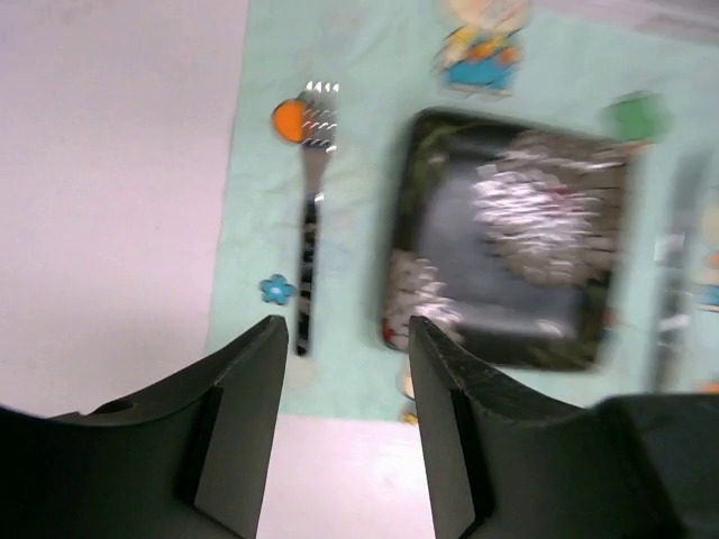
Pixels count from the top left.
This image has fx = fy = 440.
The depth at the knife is 0.433 m.
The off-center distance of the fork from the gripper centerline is 0.030 m left.
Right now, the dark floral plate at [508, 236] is 0.293 m from the gripper tips.
